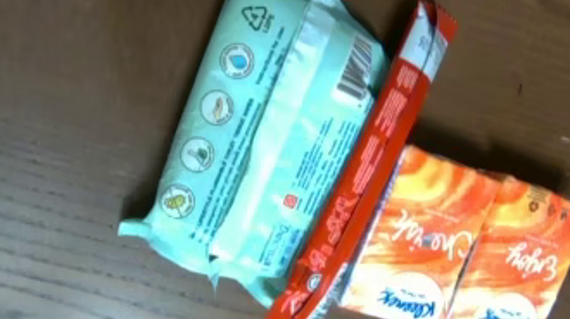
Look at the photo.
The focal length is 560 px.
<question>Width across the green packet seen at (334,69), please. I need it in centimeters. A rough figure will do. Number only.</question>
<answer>4</answer>
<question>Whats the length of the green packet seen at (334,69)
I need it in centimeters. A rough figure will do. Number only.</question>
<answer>12</answer>
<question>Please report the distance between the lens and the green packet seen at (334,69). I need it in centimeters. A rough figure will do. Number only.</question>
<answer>21</answer>
